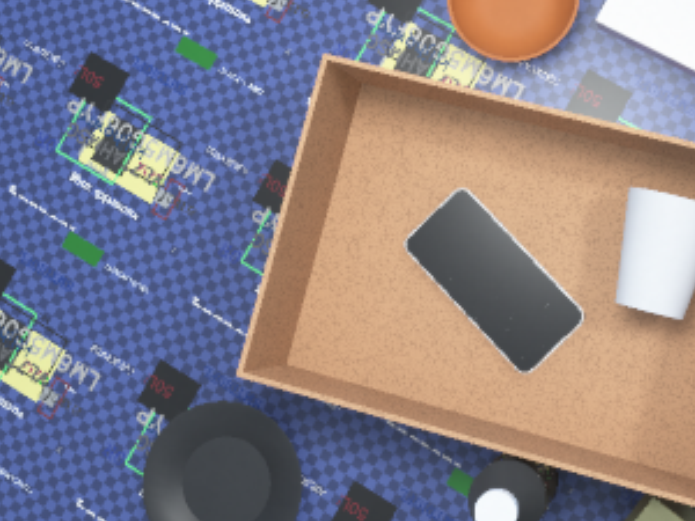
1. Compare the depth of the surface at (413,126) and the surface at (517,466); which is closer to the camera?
the surface at (517,466)
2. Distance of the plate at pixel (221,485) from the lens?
118.5 cm
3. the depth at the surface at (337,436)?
116.6 cm
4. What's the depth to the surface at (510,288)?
112.1 cm
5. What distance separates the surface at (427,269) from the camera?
113.9 cm
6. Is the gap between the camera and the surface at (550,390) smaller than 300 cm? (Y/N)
Y
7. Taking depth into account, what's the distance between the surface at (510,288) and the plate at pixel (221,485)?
30.1 cm
